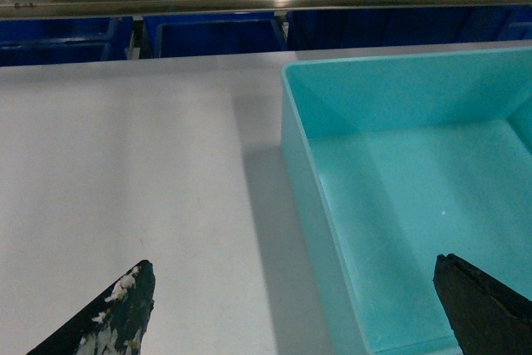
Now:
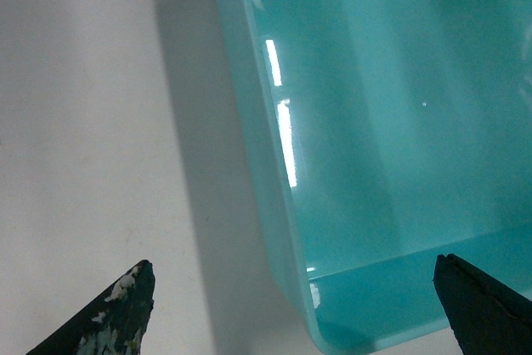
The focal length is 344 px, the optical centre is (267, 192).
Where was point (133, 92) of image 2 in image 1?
[227, 210]
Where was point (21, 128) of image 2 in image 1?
[155, 235]
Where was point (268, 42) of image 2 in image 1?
[318, 175]
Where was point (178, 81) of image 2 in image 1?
[258, 202]
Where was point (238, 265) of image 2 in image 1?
[305, 339]
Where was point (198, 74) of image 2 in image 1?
[271, 198]
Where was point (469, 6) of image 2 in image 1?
[466, 144]
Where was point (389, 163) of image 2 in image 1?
[422, 258]
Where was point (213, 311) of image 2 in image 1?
out of view
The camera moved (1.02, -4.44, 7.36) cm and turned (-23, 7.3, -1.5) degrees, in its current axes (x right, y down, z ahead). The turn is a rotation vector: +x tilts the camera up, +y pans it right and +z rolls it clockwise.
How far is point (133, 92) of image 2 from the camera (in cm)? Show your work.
In image 1: (227, 210)
Lens distortion: small
Without the rotation = (227, 210) rotated by (23, -7.3, 1.5) degrees = (178, 63)
Shift in x = 178 - 133 = 45 px
Pixels from centre = 178 - 267 = -89 px
Depth = (focal length * move right - pixels from centre * move ahead) / shift = (344 * 1.02 - (-89) * 7.36) / 45 = (350.88 - (-655.04)) / 45 = 1005.92 / 45 = 22.4 cm
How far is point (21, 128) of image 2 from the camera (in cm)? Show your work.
In image 1: (155, 235)
Lens distortion: small
Without the rotation = (155, 235) rotated by (23, -7.3, 1.5) degrees = (99, 89)
Shift in x = 99 - 21 = 78 px
Pixels from centre = 99 - 267 = -168 px
Depth = (focal length * move right - pixels from centre * move ahead) / shift = (344 * 1.02 - (-168) * 7.36) / 78 = (350.88 - (-1236.48)) / 78 = 1587.36 / 78 = 20.4 cm
